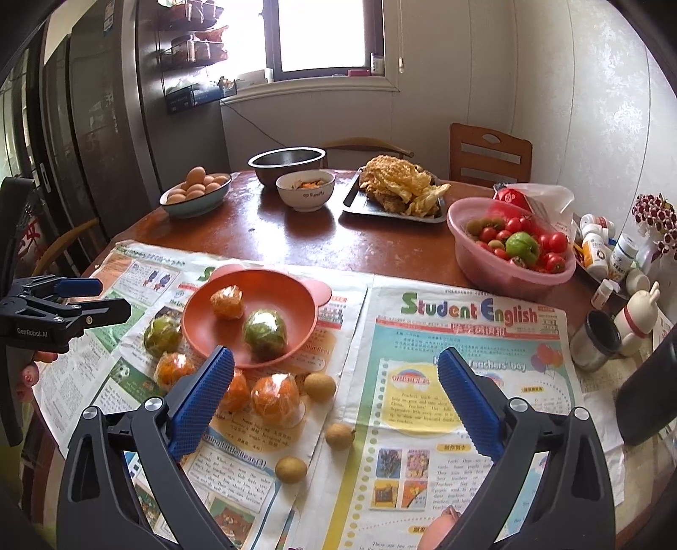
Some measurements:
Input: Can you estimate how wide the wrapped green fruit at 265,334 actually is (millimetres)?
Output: 39
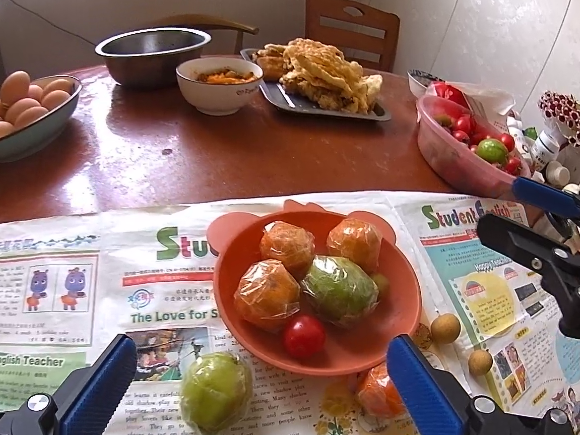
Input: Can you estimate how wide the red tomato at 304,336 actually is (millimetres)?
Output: 29
